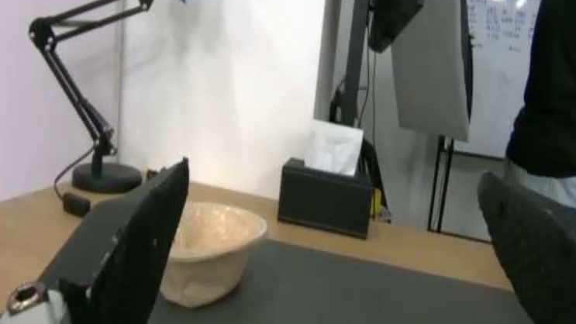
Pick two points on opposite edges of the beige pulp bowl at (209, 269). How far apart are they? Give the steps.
Real span: about 15.7 cm
Opposite edges: (198, 306), (229, 206)
Apparent span = sqrt((229 - 198)^2 + (306 - 206)^2) = 105 px
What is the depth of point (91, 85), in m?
0.988
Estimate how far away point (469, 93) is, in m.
1.965
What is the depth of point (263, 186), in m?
1.005
